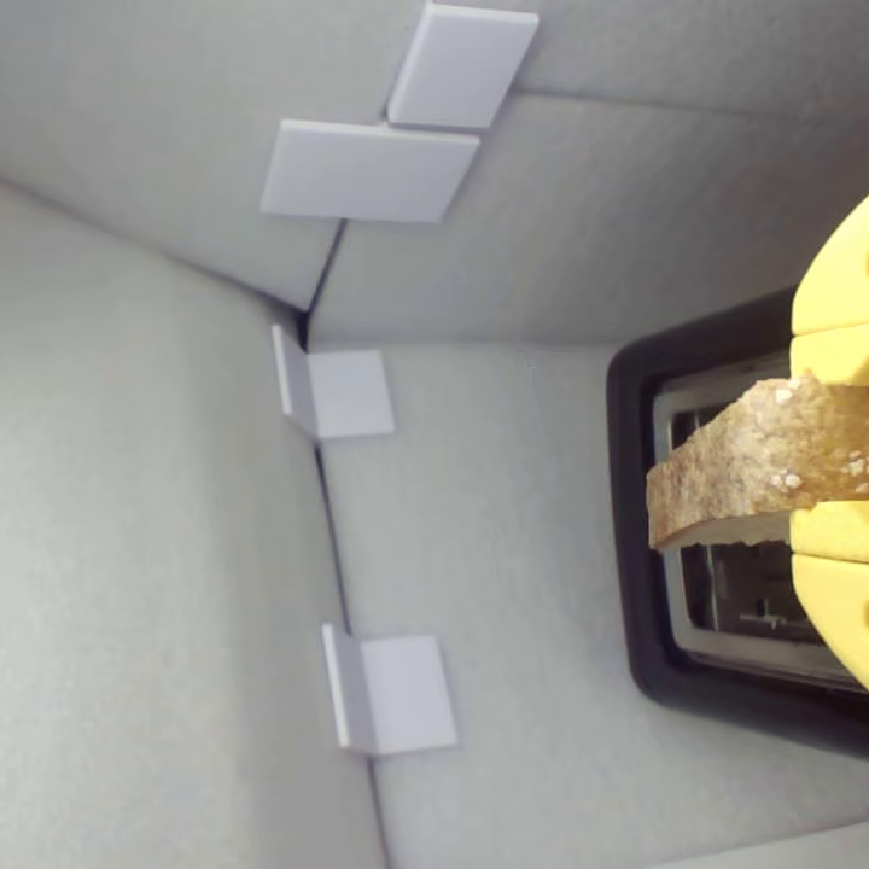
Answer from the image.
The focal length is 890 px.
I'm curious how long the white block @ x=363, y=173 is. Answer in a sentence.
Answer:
End to end, the white block @ x=363, y=173 spans about 125 mm.
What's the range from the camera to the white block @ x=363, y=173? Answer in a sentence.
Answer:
The estimated depth of the white block @ x=363, y=173 from the camera is 564 mm.
